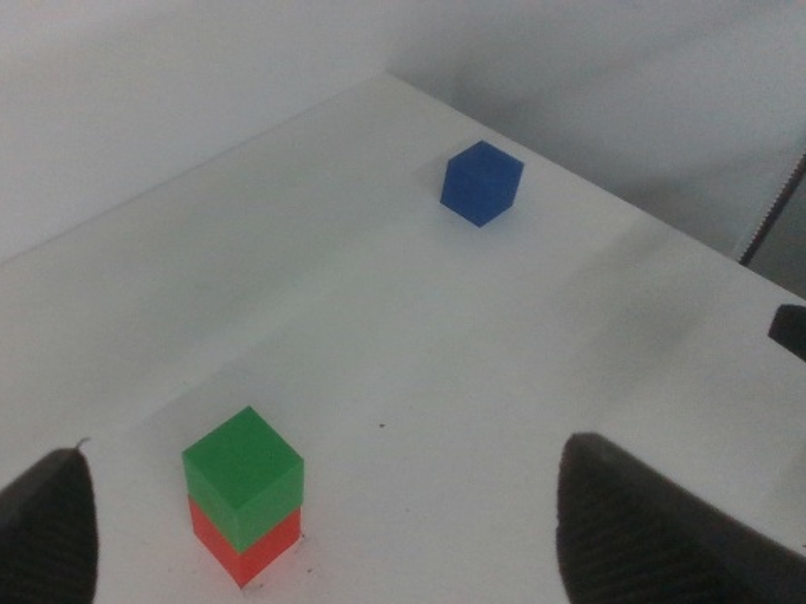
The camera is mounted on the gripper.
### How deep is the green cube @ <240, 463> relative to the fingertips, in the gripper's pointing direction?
27.4 centimetres

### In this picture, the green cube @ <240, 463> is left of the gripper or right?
left

